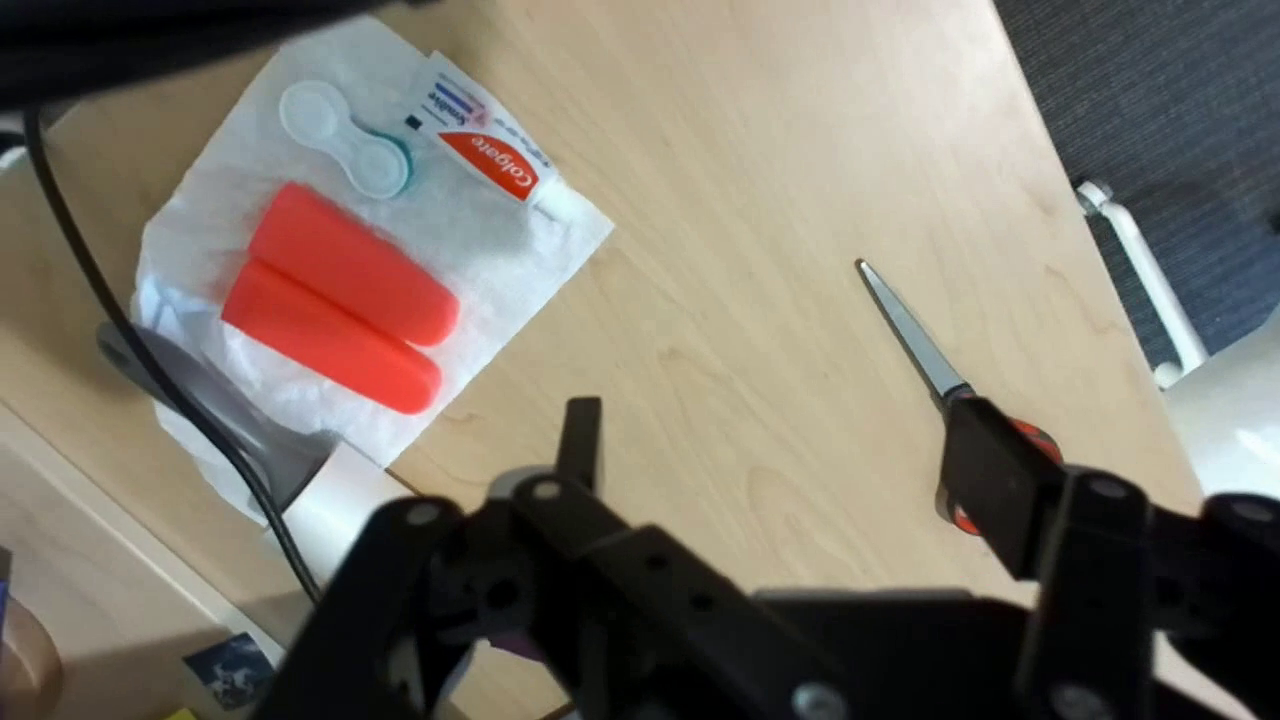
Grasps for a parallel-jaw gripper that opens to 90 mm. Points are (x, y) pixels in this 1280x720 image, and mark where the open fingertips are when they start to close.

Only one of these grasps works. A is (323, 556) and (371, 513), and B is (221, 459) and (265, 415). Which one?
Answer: B

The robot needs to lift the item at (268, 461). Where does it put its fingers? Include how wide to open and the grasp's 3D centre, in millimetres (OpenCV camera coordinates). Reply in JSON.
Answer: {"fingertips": [[231, 489], [293, 441]], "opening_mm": 48, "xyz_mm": [-207, 56, 398]}

